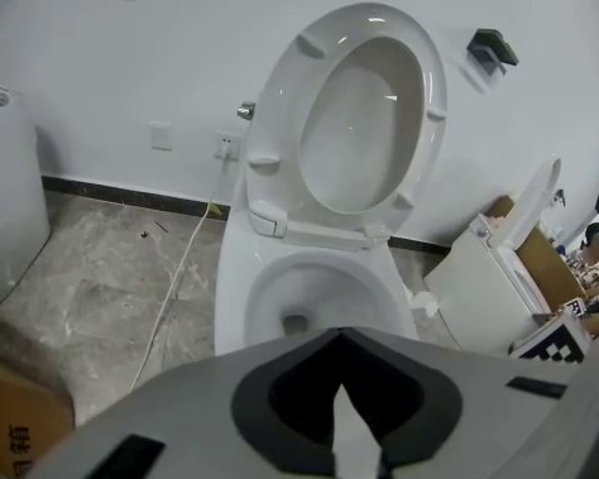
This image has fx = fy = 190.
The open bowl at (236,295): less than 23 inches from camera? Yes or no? Yes
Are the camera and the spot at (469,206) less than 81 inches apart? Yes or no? Yes
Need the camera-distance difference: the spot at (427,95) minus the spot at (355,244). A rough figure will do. -6 inches
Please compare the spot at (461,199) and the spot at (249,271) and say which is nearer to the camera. The spot at (249,271)
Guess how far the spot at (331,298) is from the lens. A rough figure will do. 19 inches
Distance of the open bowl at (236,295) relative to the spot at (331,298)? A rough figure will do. 11 inches
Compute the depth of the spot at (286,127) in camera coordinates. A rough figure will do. 10 inches
